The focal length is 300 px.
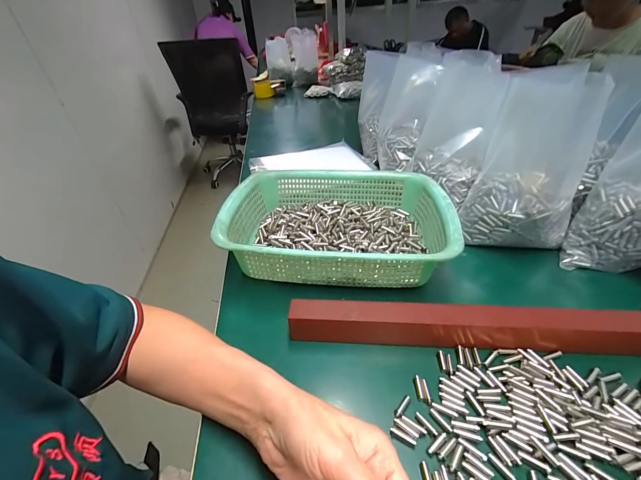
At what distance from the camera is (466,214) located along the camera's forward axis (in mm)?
435

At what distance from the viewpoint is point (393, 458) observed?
7.37 inches

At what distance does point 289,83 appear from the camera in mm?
1589

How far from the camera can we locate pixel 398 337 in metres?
0.31

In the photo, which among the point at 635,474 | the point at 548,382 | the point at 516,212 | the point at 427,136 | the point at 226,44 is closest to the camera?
the point at 635,474

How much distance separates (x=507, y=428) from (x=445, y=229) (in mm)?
203

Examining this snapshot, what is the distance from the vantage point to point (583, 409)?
24.6cm

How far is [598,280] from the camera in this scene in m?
0.39

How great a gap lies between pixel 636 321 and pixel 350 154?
55.8 centimetres

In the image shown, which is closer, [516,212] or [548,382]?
[548,382]

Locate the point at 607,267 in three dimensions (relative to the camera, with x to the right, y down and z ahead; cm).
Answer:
(36.9, 3.6, 38.3)

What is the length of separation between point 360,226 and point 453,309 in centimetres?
19.1

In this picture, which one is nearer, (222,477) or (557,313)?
(222,477)

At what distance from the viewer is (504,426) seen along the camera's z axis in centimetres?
23.8

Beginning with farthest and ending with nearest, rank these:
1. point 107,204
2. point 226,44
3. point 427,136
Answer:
point 226,44
point 107,204
point 427,136

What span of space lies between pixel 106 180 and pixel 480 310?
1.70m

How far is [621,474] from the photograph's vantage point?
215 mm

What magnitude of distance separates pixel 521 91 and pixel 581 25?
1.14 metres

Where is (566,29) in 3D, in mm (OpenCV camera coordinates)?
(919, -786, 1113)

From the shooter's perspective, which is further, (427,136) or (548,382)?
(427,136)

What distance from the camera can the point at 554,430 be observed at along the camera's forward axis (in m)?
0.24

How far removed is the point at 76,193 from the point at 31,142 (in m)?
0.27

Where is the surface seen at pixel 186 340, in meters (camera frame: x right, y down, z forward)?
(-0.124, 0.094, 0.276)
